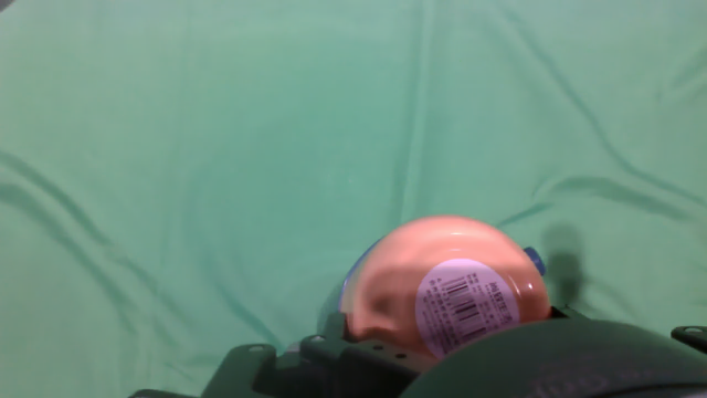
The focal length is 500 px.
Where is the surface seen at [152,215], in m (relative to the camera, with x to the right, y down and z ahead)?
(-0.149, 0.010, 0.359)

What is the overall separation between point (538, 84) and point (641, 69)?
76mm

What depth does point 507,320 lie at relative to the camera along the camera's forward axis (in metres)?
0.18

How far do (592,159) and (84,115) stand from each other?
0.37 metres

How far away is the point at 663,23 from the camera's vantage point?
36.7 cm

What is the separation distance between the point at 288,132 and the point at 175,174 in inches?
3.43

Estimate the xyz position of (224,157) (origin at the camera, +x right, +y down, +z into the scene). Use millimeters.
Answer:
(-98, -31, 362)

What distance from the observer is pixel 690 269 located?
361mm

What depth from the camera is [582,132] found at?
36.3cm

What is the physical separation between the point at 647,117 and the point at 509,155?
10.4 cm

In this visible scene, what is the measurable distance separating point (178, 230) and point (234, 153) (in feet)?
0.22

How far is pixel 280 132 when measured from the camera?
363 millimetres

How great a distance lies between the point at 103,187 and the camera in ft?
1.18

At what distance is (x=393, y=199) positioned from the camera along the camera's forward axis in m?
0.36

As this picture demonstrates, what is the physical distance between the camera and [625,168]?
0.36 meters

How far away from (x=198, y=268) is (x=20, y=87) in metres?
0.18

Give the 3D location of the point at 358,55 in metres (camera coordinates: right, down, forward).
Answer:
(-0.002, -0.106, 0.366)

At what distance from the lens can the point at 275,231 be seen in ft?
1.18
